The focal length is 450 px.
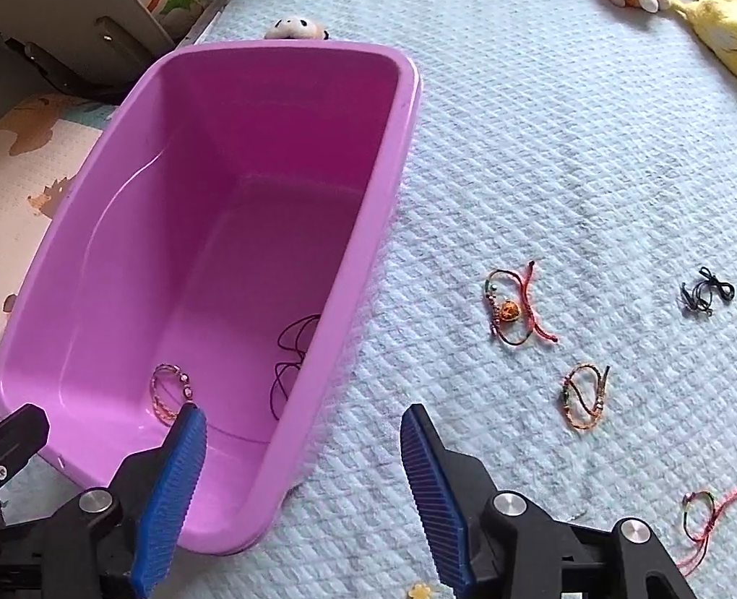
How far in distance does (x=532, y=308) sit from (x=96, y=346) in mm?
410

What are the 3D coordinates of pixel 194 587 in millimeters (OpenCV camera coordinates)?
(-162, 284, 346)

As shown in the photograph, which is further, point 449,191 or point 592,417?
point 449,191

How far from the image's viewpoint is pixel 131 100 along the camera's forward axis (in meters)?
0.325

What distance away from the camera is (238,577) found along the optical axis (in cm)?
34.9

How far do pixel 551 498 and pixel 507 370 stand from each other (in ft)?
0.412

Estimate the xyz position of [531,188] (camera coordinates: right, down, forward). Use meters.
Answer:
(0.177, -0.117, 0.445)

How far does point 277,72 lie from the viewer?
340mm

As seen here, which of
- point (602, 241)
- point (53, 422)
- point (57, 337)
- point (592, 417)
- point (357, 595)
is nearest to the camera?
point (53, 422)

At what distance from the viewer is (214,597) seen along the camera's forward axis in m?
0.342

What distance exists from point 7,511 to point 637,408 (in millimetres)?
739

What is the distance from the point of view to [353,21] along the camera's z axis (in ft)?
1.887

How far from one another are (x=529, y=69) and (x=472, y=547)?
585mm

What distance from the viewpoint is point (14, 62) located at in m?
0.768

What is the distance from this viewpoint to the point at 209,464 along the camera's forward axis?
1.274ft

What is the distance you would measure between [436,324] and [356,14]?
0.493 m

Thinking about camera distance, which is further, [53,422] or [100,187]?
[100,187]

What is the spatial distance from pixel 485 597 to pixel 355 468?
325 mm

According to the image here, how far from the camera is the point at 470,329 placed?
0.406 m

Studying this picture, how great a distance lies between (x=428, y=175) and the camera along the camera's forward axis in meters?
0.468

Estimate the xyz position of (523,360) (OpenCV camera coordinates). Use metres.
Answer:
(0.145, 0.054, 0.392)

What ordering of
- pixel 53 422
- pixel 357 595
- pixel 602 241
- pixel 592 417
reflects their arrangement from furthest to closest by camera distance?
pixel 602 241 → pixel 592 417 → pixel 357 595 → pixel 53 422

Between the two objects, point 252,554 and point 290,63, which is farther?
point 252,554
